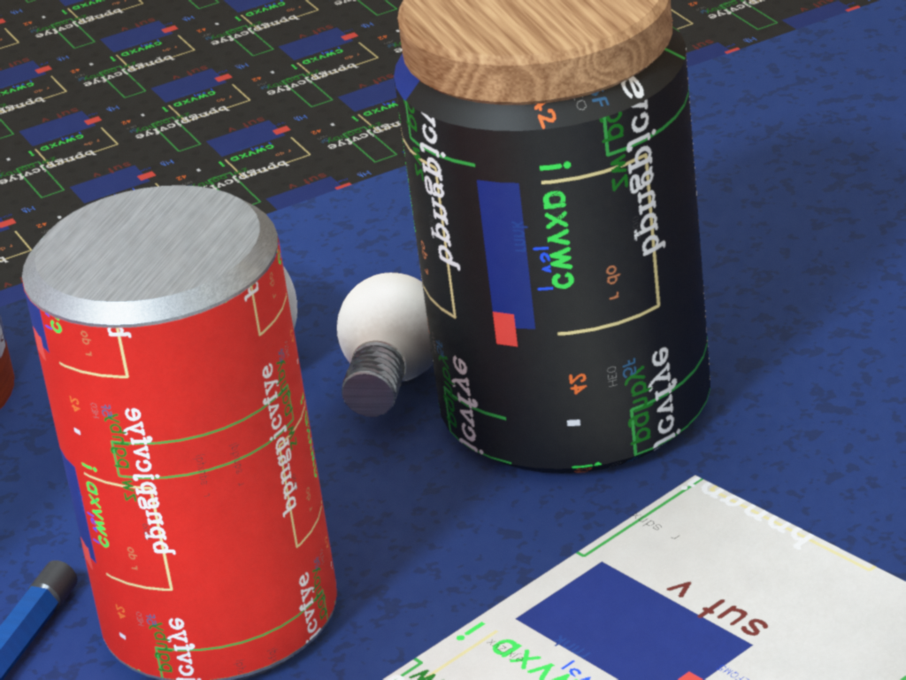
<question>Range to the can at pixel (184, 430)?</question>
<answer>70.5 cm</answer>
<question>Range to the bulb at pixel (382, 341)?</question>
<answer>84.3 cm</answer>
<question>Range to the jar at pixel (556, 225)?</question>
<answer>76.6 cm</answer>
